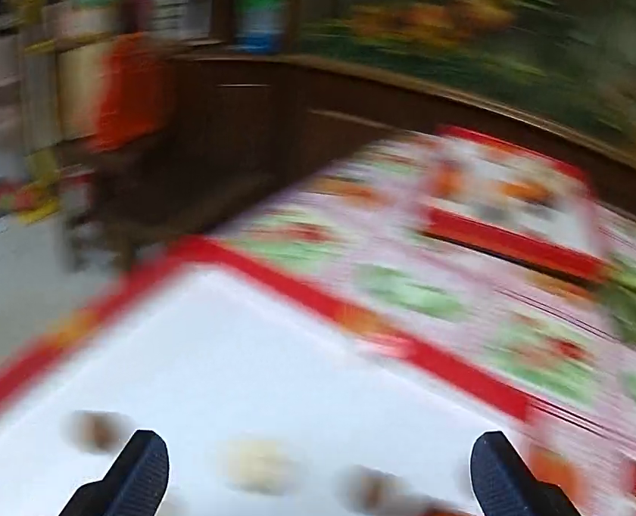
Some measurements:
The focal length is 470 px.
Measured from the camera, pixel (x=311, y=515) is 0.20 metres away.
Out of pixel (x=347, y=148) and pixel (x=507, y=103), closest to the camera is pixel (x=507, y=103).
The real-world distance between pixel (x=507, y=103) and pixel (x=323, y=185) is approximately 0.96 metres.
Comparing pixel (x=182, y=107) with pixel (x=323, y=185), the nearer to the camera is pixel (x=323, y=185).
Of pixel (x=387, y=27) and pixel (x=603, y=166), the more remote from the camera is pixel (x=387, y=27).
